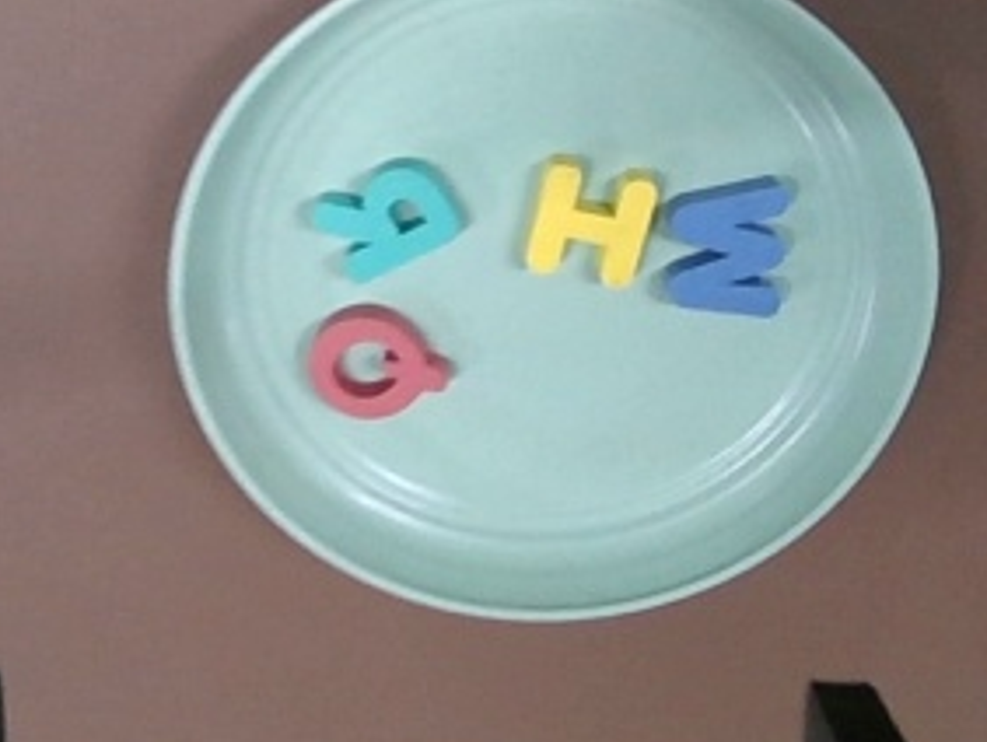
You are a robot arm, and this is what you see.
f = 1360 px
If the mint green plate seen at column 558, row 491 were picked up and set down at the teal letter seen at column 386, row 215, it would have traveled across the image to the left.
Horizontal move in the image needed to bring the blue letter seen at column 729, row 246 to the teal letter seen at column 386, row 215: left.
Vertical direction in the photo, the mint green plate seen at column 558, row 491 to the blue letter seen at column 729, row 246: up.
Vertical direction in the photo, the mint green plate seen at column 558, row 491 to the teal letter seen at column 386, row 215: up.
